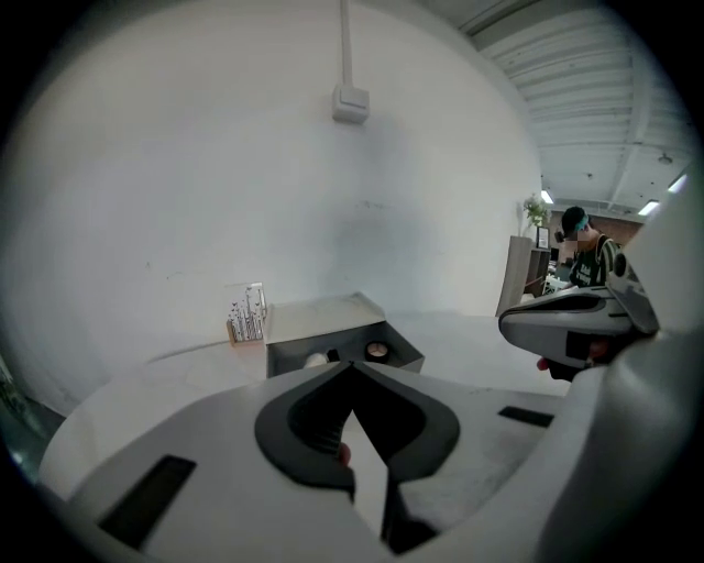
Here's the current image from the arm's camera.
<question>What is the distance between the camera and the spot at <283, 228>?
1: 0.342 meters 2: 0.241 meters</question>
<answer>1</answer>
<question>Estimate depth: the spot at <486, 378>.
1: 0.147 meters 2: 0.242 meters</question>
<answer>2</answer>
<question>Say the depth of the spot at <232, 151>.
1: 0.161 meters 2: 0.253 meters</question>
<answer>2</answer>
<question>Tell me the distance from the viewpoint to the spot at <426, 140>.
1: 2.376 meters 2: 1.305 meters 3: 0.717 meters 4: 0.394 meters</question>
<answer>4</answer>
<question>Tell me if the spot at <468, 374> is nearer to the camera than 0.6 meters.
1: No 2: Yes</question>
<answer>2</answer>
<question>I want to know how far the spot at <285, 183> is from the camera.
1: 0.056 meters 2: 0.099 meters 3: 0.316 meters 4: 0.177 meters</question>
<answer>3</answer>
<question>Can you tell how far the spot at <303, 300> is from the camera?
1: 0.832 meters 2: 0.403 meters 3: 0.195 meters 4: 0.095 meters</question>
<answer>2</answer>
<question>What distance is there between the spot at <285, 183> and the spot at <486, 378>?
1: 0.576 meters 2: 1.066 meters</question>
<answer>1</answer>
